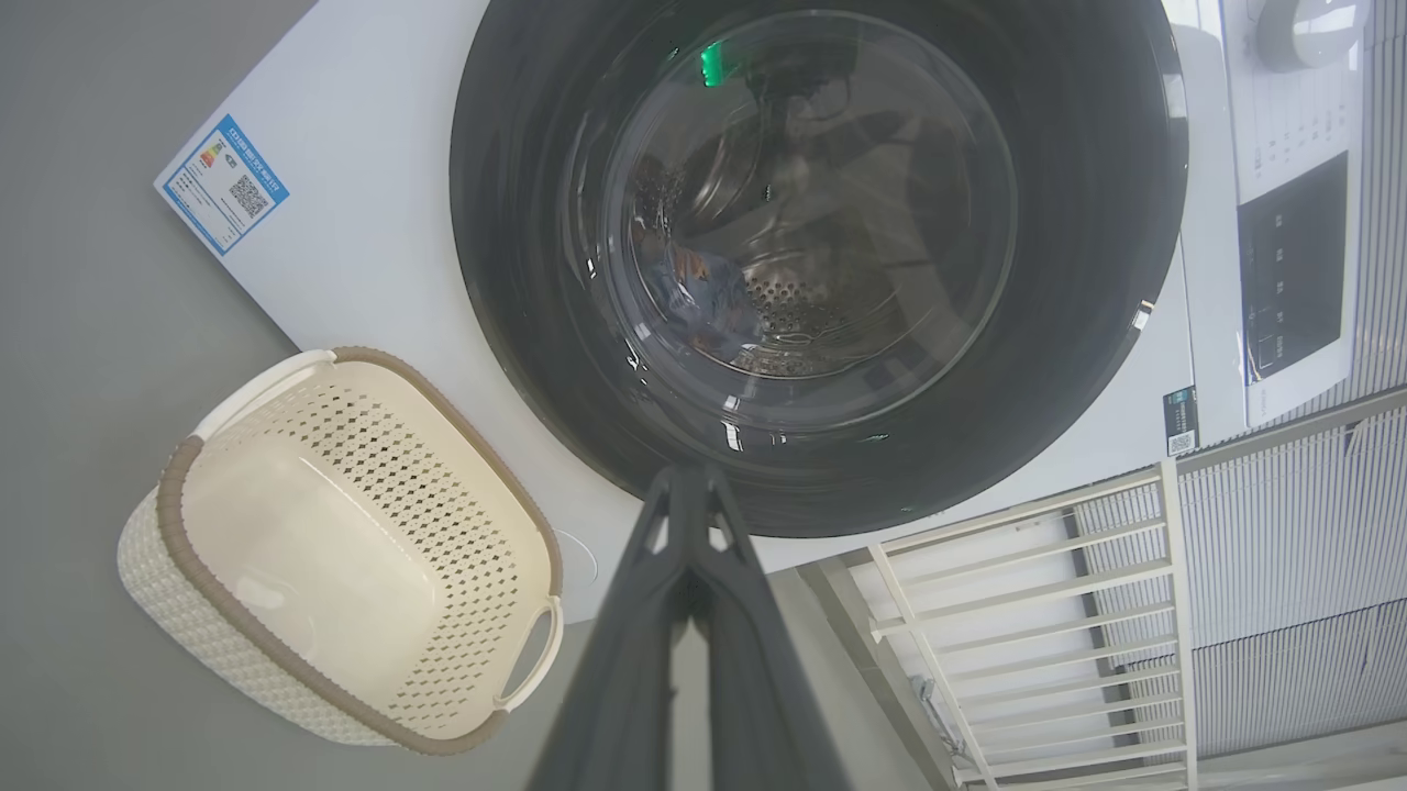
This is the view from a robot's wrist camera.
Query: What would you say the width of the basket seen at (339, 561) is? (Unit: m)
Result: 0.285 m
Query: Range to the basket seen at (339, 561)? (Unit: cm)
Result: 47.7 cm
